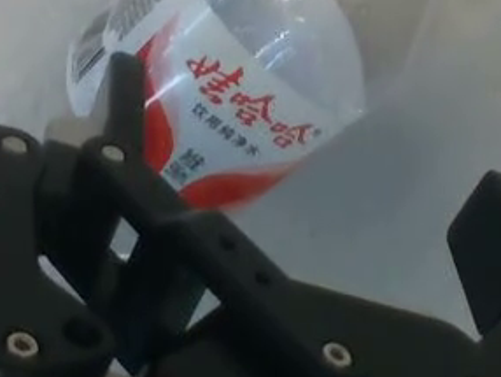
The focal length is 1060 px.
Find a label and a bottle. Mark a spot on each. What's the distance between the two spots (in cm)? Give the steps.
Label: at (230, 127), depth ≈ 26.0 cm
Bottle: at (272, 21), depth ≈ 24.5 cm
Difference in the image plane ≈ 2.4 cm
Depth difference = 26.0 - 24.5 = 1.5 cm
Total distance = sqrt(difference in the image plane^2 + depth difference^2) = sqrt(2.4^2 + 1.5^2) = 2.8 cm
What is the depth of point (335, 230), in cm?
37.2
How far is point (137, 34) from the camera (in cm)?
25.8
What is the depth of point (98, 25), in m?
0.279
